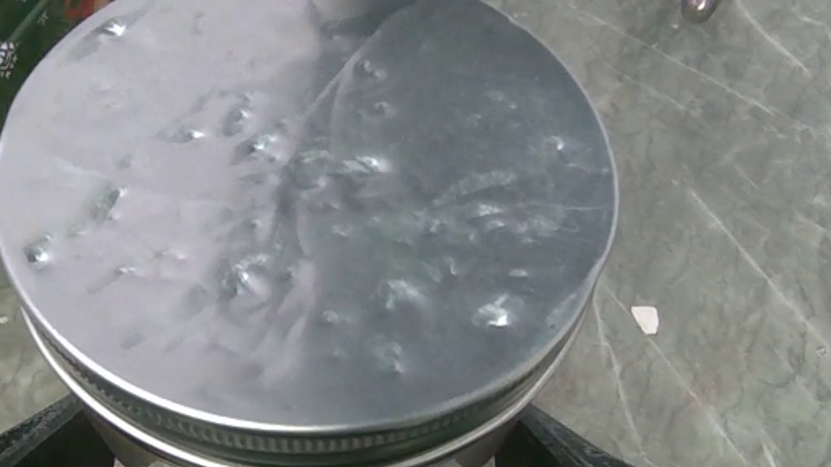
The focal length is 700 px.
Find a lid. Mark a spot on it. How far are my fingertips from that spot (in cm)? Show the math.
Where the fingertips would meet: pixel (308, 407), depth ≈ 14.9 cm
Lid: pixel (302, 182), depth ≈ 9.1 cm
Forward = object depth - fingertip depth = 9.1 - 14.9 = -5.8 cm
Right of the fingertips ≈ 0.2 cm
Down from the fingertips ≈ -3.6 cm
Distance = √(forward² + right² + down²) = √((-5.8)² + 0.2² + (-3.6)²) = 6.8 cm
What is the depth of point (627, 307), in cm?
21.1
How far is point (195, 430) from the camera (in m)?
0.078
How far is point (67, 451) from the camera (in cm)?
11.8
